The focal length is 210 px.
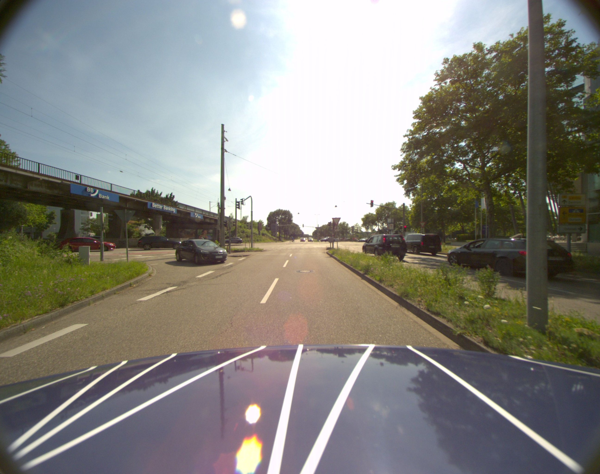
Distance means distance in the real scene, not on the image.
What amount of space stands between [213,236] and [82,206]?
28.3 meters

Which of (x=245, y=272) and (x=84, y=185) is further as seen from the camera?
(x=84, y=185)

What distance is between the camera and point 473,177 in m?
16.9

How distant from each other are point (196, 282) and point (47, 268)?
231 inches

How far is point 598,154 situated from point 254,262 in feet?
67.3

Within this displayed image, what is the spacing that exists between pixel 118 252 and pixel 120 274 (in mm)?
19173

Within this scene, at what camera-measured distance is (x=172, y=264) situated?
44.3 feet

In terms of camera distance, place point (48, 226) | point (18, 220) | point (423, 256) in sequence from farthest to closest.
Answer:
point (48, 226) > point (18, 220) > point (423, 256)

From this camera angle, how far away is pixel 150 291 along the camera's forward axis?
698cm

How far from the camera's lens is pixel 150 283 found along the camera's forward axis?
8172 millimetres

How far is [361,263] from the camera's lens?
414 inches

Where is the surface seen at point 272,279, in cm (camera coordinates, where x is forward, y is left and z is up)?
(832, 115, -160)

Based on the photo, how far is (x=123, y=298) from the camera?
618cm

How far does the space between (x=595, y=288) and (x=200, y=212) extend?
48307 mm

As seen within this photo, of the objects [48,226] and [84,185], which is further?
[48,226]

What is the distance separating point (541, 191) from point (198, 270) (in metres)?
12.0

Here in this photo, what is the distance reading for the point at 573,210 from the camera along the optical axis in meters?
12.0

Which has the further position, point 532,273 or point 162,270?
point 162,270

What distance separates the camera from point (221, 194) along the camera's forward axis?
21.3 meters

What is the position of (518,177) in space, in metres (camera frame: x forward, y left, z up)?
(18.21, -18.80, 5.37)

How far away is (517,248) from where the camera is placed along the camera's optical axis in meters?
7.90

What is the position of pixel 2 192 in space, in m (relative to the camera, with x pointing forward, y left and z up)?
(18.21, 25.78, 4.08)

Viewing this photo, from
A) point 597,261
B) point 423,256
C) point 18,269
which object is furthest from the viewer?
point 423,256
